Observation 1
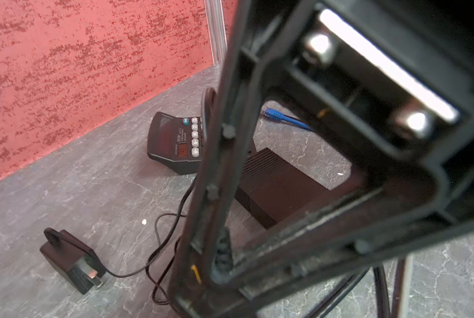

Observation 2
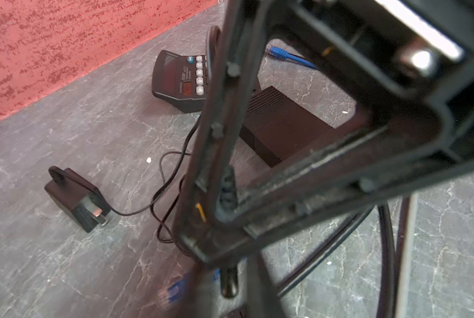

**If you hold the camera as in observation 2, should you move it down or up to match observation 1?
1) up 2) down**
1

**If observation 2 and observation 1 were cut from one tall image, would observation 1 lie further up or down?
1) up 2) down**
1

